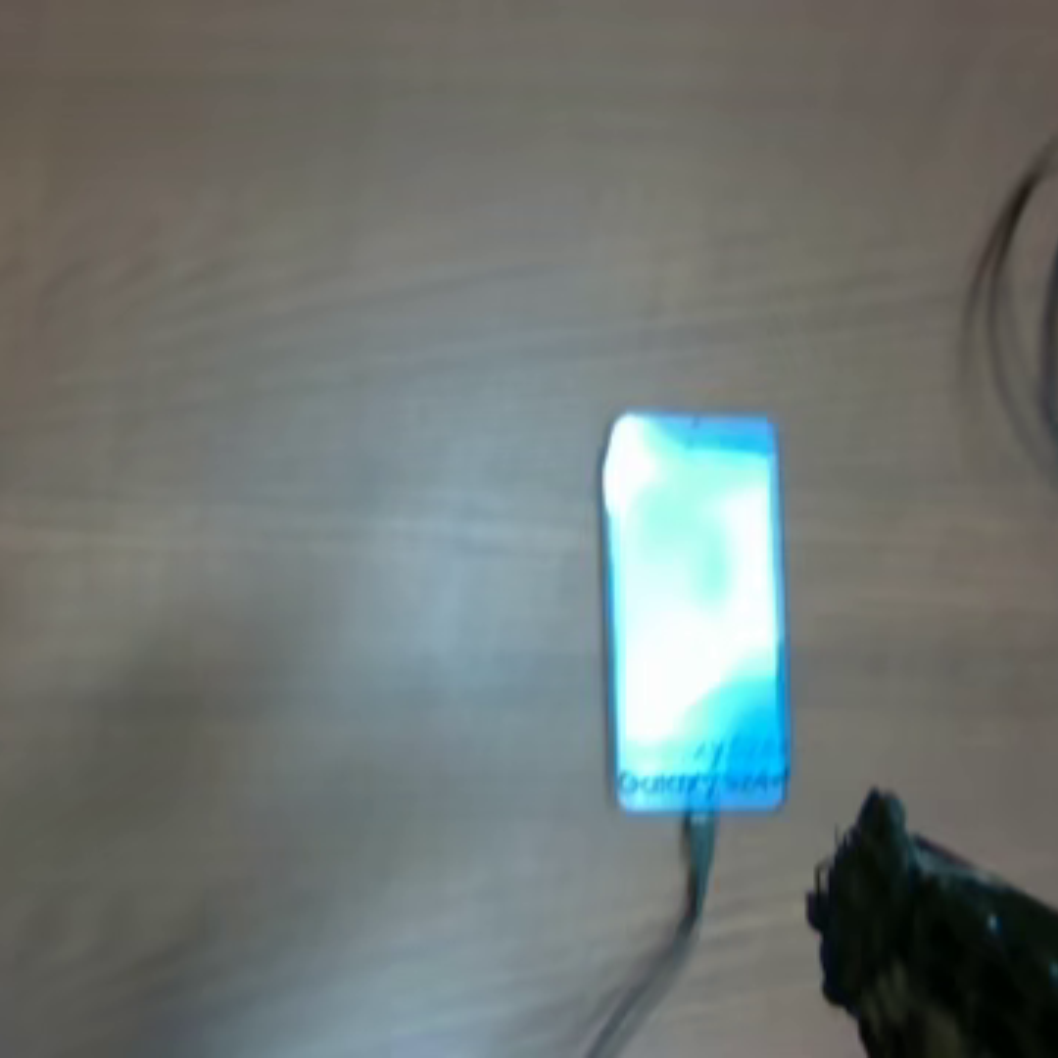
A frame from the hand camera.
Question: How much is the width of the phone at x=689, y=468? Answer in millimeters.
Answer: about 78 millimeters

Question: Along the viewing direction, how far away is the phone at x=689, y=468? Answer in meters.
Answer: about 0.420 meters

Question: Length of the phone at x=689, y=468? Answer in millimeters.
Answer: about 171 millimeters

